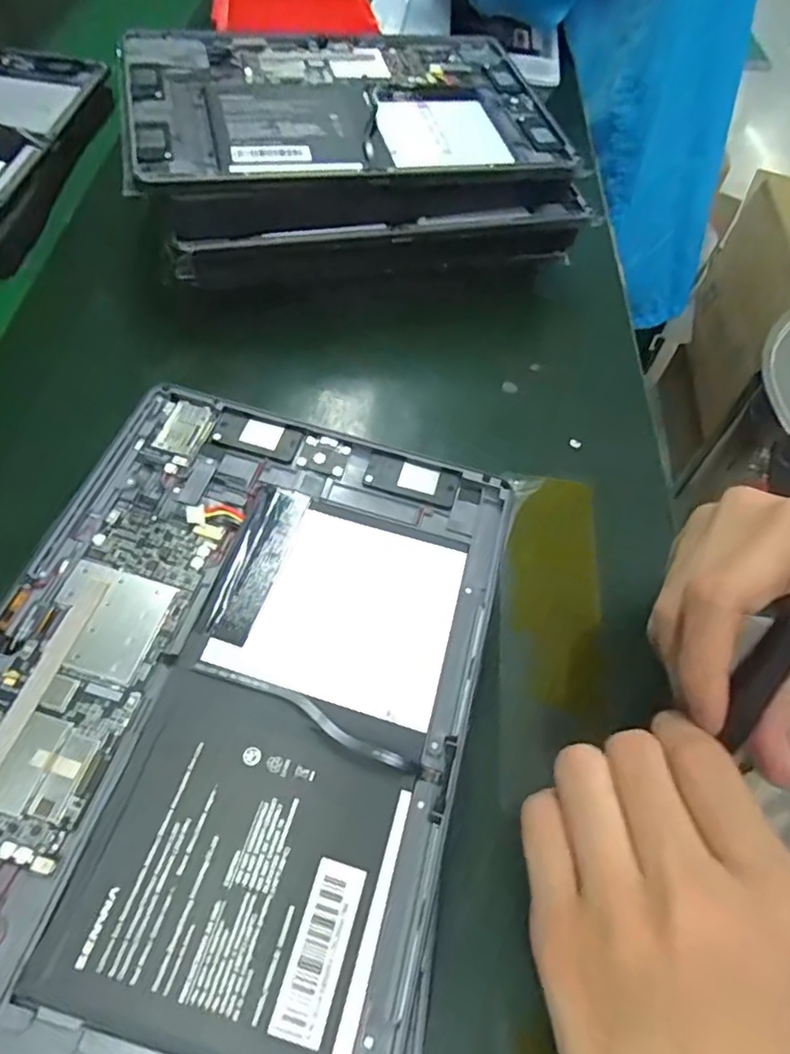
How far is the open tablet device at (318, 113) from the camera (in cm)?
37.7
